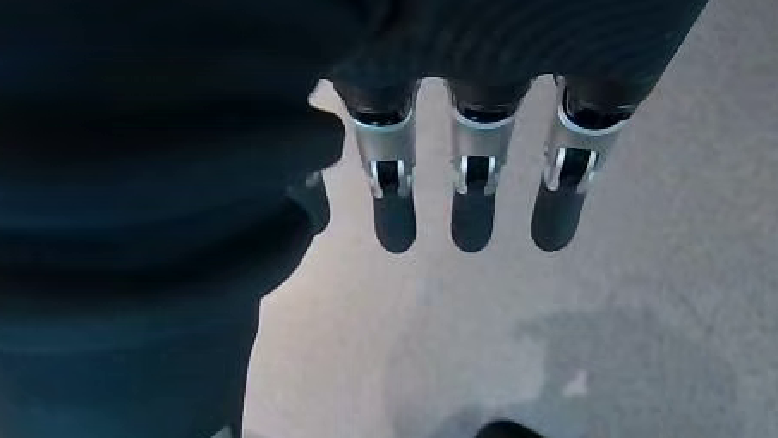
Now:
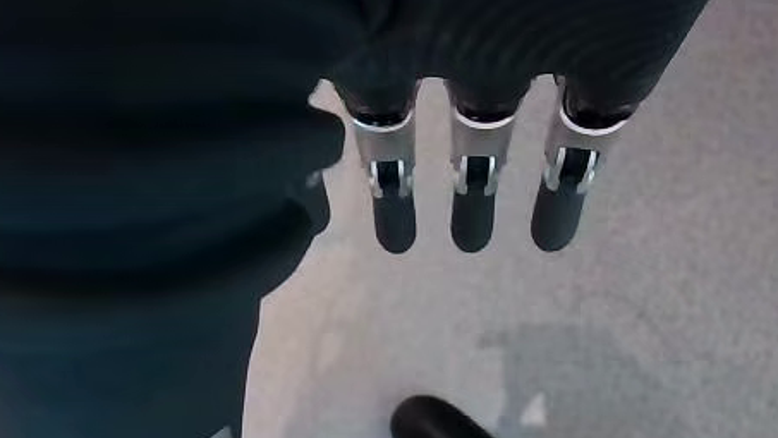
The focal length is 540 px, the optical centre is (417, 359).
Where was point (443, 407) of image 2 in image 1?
[522, 432]
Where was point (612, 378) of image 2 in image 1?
[686, 393]
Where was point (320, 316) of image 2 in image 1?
[397, 351]
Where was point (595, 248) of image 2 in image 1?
[658, 267]
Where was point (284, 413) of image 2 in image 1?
out of view
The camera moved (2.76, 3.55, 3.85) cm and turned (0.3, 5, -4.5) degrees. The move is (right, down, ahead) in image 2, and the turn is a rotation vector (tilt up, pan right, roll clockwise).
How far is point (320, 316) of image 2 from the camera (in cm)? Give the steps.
Match in image 1: (397, 351)
Lens distortion: small
Corrected for the turn = (397, 351) rotated by (-0.3, -5, 4.5) degrees = (350, 350)
Disparity in y = 350 - 316 = 34 px
Pixels from centre = 350 - 359 = -9 px
Depth = (focal length * move down - pixels from centre * move ahead) / disparity = (540 * 3.55 - (-9) * 3.85) / 34 = (1917 - (-34.65)) / 34 = 1951.65 / 34 = 57.4 cm
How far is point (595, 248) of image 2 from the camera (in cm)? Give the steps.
Match in image 1: (658, 267)
Lens distortion: small
Corrected for the turn = (658, 267) rotated by (-0.3, -5, 4.5) degrees = (609, 290)
Disparity in y = 290 - 248 = 42 px
Pixels from centre = 290 - 359 = -69 px
Depth = (focal length * move down - pixels from centre * move ahead) / disparity = (540 * 3.55 - (-69) * 3.85) / 42 = (1917 - (-265.65)) / 42 = 2182.65 / 42 = 52.0 cm
